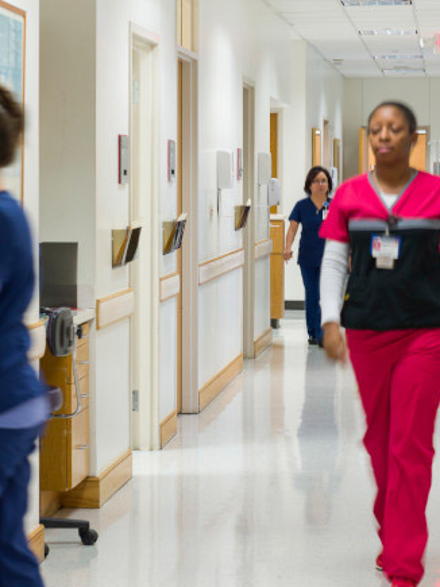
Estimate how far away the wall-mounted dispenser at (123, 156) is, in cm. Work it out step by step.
Edges: (124, 134), (123, 184)
Actual size: about 26.0 cm
Size in the image = sqrt((124 - 123)^2 + (184 - 134)^2) = 50 px
Focal length: about 1270 px
Distance from the camera = focal length * actual size / size in the image = 1270 * 26.0 / 50 = 660.4 cm
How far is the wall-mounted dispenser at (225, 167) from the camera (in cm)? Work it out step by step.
Edges: (224, 150), (224, 189)
Actual size: about 29.3 cm
Size in the image = 189 - 150 = 39 px
Distance from the camera = focal length * actual size / size in the image = 1270 * 29.3 / 39 = 954.1 cm
